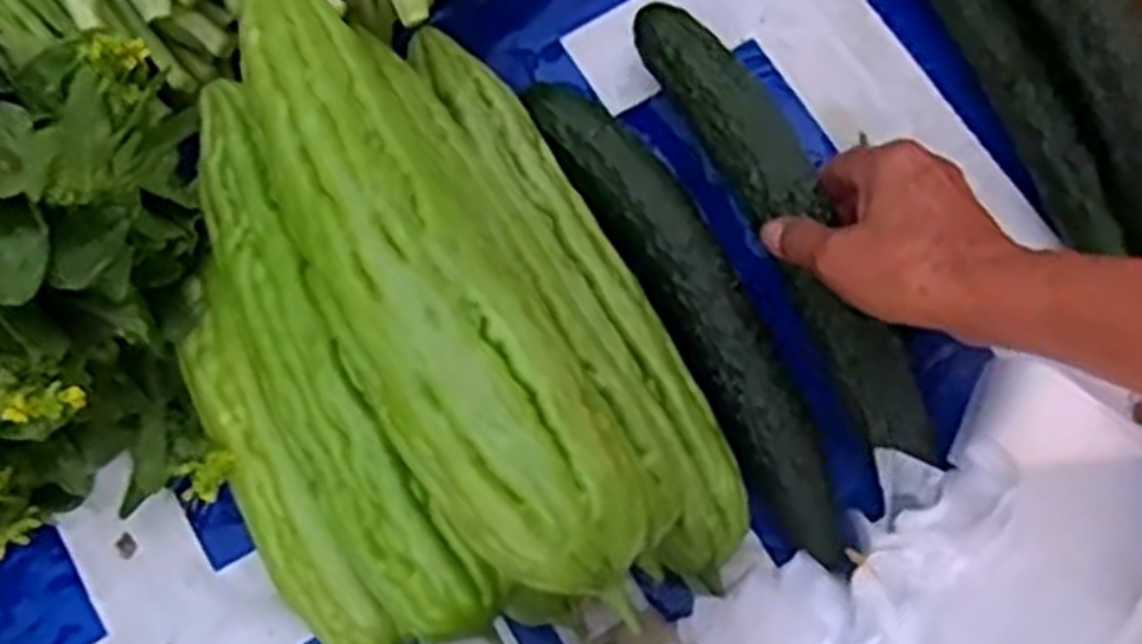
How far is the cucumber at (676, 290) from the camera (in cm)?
55.9
